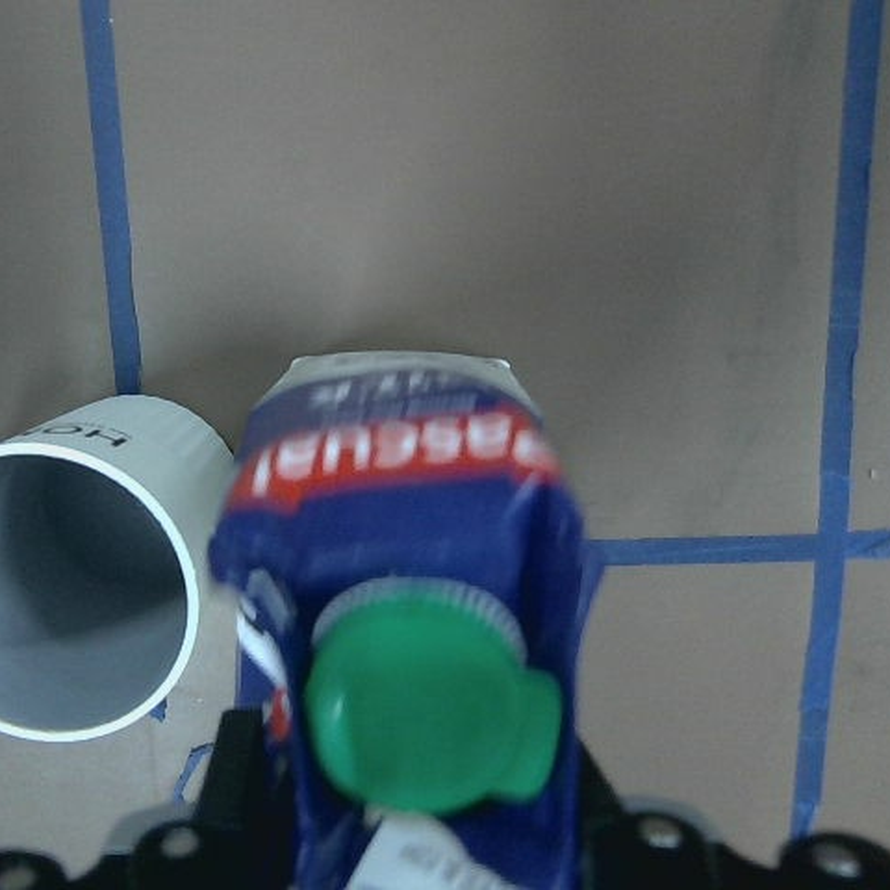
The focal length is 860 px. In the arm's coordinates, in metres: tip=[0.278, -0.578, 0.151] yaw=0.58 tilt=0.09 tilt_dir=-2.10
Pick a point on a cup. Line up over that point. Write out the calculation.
Cup: at (36, 579)
Spot straight below the gripper: (389, 755)
Offset right in the picture ≈ -0.122 m
Offset up in the picture ≈ -0.006 m, after correcting for the viewing angle (in raw pixels, the point is above the landing spot)
Picture right, in the arm's axes = (cos(yaw), sin(yaw)) = (cos(0.58), sin(0.58)) = (0.836, 0.548)
Picture up, in the arm's axes = (-sin(yaw), cos(yaw)) = (-0.548, 0.836)
Move = offset right × picture right + offset up × picture up = -0.122 × (0.836, 0.548) + (-0.006) × (-0.548, 0.836) = (-0.099, -0.072) m
Target = tip + move = (0.278, -0.578) + (-0.099, -0.072) = (0.179, -0.650) m
Distance to move = √((-0.099)² + (-0.072)²) = 0.122 m
Lined up to begin with (within 0.02 m)? 0.122 ≥ 0.02, so no
